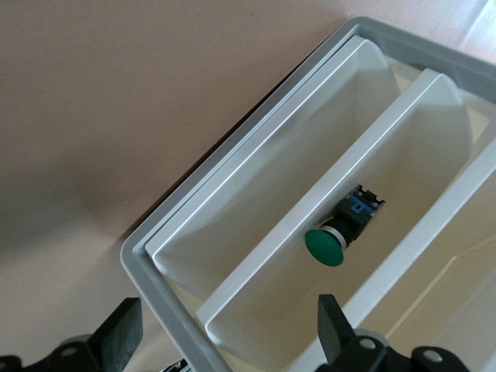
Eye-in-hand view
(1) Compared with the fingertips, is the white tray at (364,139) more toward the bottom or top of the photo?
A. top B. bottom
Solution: A.
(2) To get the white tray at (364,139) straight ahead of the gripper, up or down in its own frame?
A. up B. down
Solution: A.
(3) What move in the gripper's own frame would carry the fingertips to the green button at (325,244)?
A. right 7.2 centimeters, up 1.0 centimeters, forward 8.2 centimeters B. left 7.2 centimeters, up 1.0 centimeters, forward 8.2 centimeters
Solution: A.
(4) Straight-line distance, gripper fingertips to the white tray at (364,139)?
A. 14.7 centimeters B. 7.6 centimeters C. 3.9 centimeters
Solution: A.
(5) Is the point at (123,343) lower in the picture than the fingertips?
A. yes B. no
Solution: A.
